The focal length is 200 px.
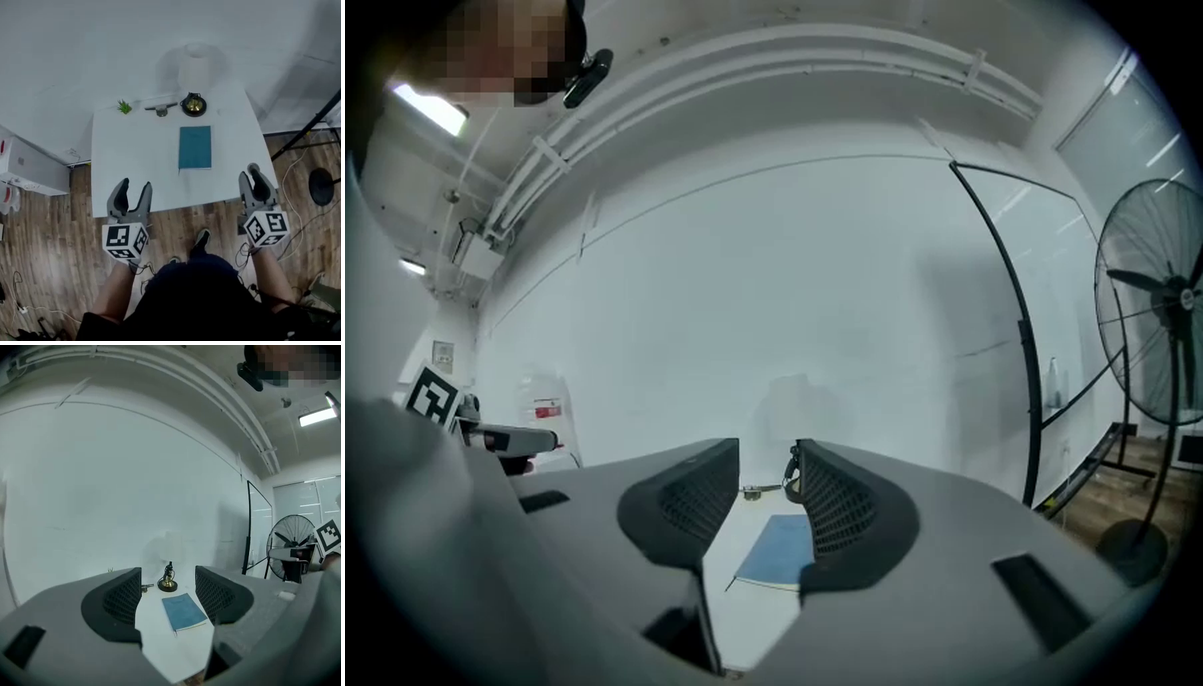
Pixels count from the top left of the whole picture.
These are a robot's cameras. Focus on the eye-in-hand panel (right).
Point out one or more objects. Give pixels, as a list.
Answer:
- notebook (778, 549)

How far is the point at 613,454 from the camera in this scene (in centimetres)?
78.7

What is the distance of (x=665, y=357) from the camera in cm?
81.7

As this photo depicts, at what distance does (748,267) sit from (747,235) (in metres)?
0.166

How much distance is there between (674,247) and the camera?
918 millimetres

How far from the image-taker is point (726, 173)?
96.5 cm

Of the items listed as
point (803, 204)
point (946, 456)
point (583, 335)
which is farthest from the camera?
point (583, 335)

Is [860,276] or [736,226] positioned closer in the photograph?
[860,276]

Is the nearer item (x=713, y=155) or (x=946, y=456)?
(x=946, y=456)

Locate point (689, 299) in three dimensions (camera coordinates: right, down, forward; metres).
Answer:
(-0.366, -0.176, 0.846)

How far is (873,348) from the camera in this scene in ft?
2.268

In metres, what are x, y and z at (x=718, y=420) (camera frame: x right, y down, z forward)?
(-0.207, 0.312, 0.737)

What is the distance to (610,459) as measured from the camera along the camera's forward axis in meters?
0.787

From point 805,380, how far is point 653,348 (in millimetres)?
682

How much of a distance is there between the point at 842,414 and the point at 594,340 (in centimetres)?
129.6

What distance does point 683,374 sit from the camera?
0.791m

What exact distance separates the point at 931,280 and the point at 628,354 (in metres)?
1.394

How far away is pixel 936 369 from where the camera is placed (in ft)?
2.093
